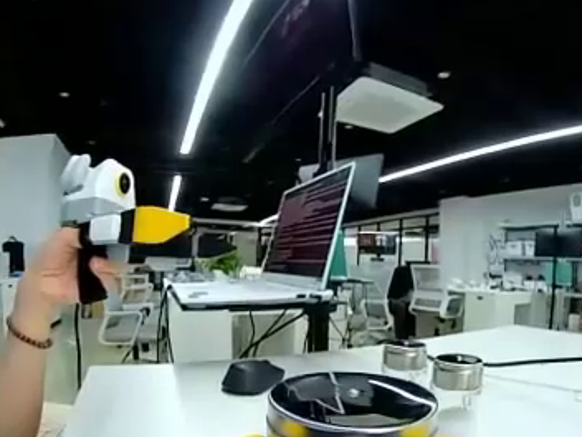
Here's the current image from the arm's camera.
Input: depth of the point at column 481, row 237 relative to the point at column 572, row 305, how much more
Output: Roughly 133 cm farther from the camera.
Input: Estimate the distance that separates the point at column 511, row 239 and the point at column 245, row 33.
Output: 470 cm or so.
Input: Does the point at column 366, row 98 appear closer to the camera than the point at column 245, row 33 in this picture? Reply YES or NO.
Output: NO
Input: Judging from the image, how far is the point at column 495, row 399 from the point at column 154, row 22?
Output: That's roughly 320 cm.
